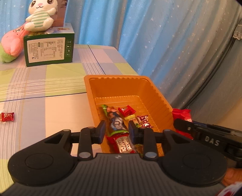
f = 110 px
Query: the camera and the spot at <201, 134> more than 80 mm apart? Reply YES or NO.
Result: YES.
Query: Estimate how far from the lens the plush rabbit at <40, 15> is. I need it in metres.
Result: 0.254 m.
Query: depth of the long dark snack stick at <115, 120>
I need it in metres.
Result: 0.251 m.
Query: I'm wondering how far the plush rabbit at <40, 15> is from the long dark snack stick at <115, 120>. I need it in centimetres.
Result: 43.9 cm.
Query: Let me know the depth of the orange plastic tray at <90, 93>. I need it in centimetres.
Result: 24.8 cm.
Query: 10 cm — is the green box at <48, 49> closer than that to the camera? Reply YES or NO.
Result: NO.
